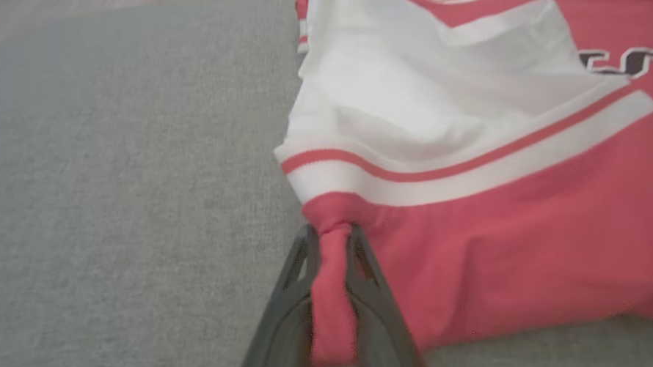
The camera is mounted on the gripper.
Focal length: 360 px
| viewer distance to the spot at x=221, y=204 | 14.3 cm |
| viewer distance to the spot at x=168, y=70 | 21.1 cm |
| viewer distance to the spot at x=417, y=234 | 11.2 cm |
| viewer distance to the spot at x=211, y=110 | 18.1 cm |
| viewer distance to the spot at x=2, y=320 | 12.2 cm |
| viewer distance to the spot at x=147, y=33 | 24.9 cm |
